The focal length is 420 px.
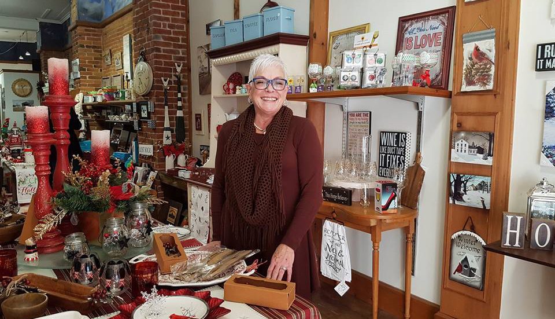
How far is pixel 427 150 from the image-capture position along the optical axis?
2781mm

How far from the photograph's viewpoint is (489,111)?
2.37 m

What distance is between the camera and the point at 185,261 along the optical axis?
58.7 inches

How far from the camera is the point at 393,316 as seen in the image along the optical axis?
9.95 ft

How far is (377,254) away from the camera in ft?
8.80

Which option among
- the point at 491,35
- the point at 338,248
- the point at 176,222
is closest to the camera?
the point at 491,35

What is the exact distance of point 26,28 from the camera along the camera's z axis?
10.8m

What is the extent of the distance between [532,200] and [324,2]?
2.21 metres

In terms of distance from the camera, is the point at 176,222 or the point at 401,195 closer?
the point at 401,195

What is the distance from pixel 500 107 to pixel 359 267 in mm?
1627

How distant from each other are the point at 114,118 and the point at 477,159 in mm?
5482

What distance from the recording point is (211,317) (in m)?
1.16

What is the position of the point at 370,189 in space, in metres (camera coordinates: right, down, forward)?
(0.67, 0.22, 3.04)

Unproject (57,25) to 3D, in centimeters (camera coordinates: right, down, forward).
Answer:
(-537, -326, 1032)

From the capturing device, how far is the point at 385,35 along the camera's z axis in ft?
9.77

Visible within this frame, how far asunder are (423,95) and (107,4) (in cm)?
665

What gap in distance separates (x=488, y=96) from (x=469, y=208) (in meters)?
0.66

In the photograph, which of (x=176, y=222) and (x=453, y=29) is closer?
(x=453, y=29)

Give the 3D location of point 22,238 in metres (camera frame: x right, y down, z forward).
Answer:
(-1.07, 0.33, 1.78)

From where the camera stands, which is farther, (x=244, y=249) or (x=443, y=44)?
(x=443, y=44)

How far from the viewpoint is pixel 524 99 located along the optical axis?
7.46 ft

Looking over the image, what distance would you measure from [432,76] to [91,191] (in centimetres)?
210

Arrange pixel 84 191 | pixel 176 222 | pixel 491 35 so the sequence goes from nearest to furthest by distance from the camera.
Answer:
1. pixel 84 191
2. pixel 491 35
3. pixel 176 222
